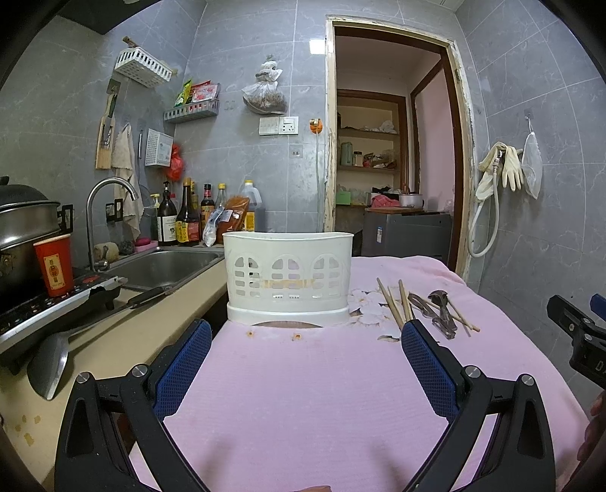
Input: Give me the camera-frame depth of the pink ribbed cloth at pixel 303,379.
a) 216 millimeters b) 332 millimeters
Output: a
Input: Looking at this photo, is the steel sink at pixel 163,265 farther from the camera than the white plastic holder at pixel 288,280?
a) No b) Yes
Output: b
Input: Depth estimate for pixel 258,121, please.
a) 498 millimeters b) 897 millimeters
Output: b
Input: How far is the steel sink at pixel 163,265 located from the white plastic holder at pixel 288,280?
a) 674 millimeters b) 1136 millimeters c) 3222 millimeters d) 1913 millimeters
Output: a
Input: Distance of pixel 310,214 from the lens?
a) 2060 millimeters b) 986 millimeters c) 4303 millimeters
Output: b
